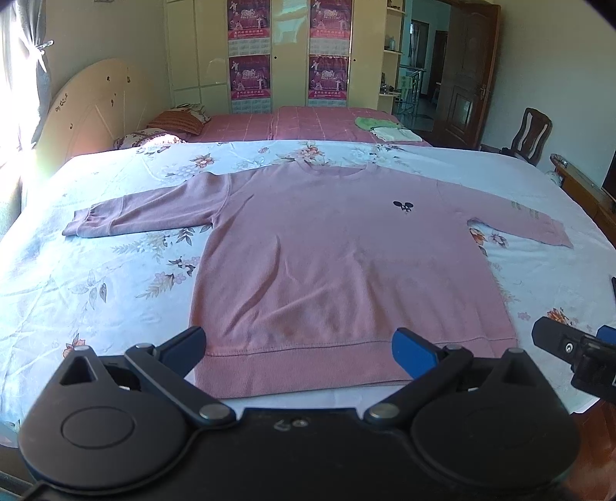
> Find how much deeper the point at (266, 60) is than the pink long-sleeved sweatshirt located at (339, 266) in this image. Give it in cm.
about 176.1 centimetres
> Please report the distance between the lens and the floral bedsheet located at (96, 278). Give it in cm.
about 40.4 centimetres
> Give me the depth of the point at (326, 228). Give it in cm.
about 50.7 centimetres
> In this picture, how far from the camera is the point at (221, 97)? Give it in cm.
about 239.6 centimetres
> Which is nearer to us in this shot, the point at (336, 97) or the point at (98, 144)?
the point at (98, 144)
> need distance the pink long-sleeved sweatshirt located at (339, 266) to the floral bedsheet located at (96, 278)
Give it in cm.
about 41.2 centimetres
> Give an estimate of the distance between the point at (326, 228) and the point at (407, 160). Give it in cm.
about 41.7 centimetres
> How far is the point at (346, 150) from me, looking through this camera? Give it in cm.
about 77.3 centimetres
